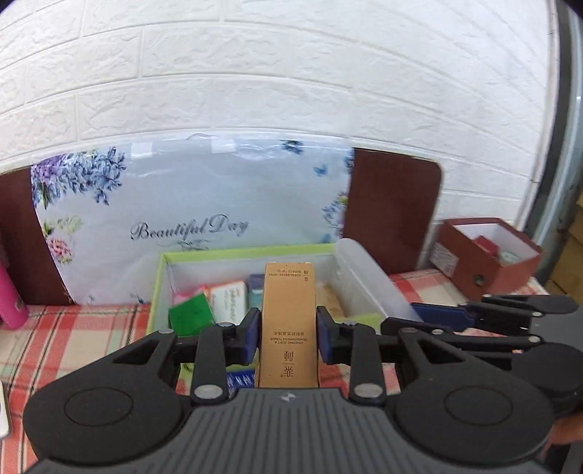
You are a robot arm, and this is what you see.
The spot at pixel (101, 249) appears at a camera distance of 33.4 centimeters.
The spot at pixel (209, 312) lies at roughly 34.0 centimeters from the camera.
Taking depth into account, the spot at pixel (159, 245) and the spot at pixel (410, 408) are 38.0 centimeters apart.
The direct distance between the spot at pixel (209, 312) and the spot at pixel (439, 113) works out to 50.4 centimeters.
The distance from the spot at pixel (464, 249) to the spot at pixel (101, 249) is 64.5 centimeters.
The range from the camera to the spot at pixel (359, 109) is 36.1 centimeters.
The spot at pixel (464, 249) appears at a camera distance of 46.3 centimeters.
